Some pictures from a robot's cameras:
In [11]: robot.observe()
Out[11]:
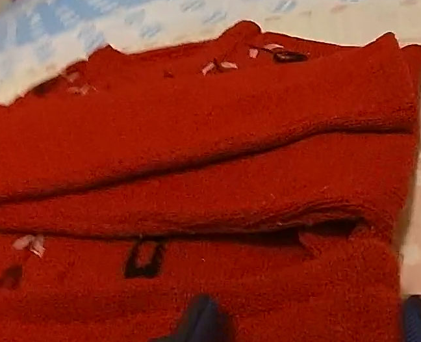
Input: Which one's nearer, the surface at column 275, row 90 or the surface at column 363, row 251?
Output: That's the surface at column 363, row 251.
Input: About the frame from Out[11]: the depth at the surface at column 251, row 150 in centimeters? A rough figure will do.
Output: About 18 cm from the camera.
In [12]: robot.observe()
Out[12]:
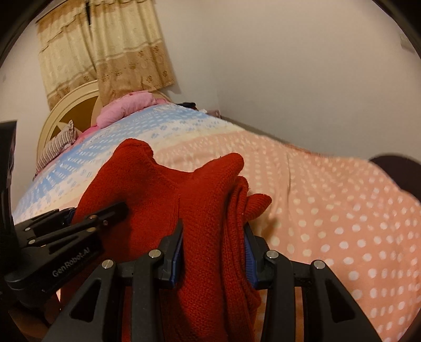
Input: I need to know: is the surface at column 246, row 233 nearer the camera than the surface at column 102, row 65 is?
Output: Yes
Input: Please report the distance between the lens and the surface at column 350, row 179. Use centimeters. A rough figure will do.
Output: Around 17 cm.
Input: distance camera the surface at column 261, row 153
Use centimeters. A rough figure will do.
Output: 31 cm or so.
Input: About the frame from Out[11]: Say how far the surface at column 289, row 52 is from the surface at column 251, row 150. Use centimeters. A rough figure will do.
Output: I get 13 cm.
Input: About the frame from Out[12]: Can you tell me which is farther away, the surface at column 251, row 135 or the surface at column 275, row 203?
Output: That's the surface at column 251, row 135.
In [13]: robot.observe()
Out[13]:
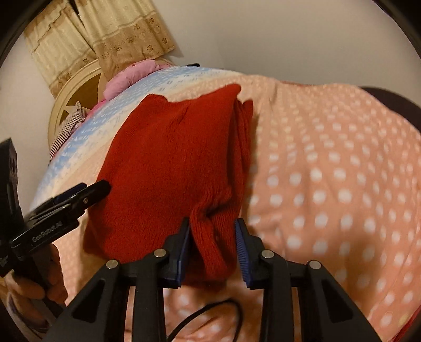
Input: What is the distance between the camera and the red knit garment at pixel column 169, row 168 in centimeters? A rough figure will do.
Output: 13 cm.
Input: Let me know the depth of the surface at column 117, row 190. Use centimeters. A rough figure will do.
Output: Approximately 14 cm.
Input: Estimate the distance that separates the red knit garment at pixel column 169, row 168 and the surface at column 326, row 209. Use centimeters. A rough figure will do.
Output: Close to 12 cm.
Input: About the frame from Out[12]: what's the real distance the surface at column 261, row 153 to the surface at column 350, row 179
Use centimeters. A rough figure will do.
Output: Roughly 18 cm.
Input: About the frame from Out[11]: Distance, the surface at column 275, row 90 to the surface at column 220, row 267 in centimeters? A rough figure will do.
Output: ~11 cm
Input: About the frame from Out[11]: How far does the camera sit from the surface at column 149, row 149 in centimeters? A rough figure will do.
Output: Roughly 21 cm from the viewpoint.
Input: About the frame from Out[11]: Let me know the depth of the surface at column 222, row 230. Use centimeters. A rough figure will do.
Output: It's about 16 cm away.
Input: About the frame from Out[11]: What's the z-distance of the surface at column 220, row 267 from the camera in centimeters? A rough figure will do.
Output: Depth: 15 cm.
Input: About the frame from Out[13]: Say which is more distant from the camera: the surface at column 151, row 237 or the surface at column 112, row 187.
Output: I'd go with the surface at column 112, row 187.
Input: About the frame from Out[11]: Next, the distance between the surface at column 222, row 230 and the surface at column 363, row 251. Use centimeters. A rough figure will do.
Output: I get 6 cm.
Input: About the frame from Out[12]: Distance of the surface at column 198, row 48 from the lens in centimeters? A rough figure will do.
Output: Maybe 145 cm.
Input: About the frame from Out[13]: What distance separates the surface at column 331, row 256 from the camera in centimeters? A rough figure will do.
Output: That's 8 cm.
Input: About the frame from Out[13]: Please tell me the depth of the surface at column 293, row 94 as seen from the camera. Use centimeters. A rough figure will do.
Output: That's 24 cm.
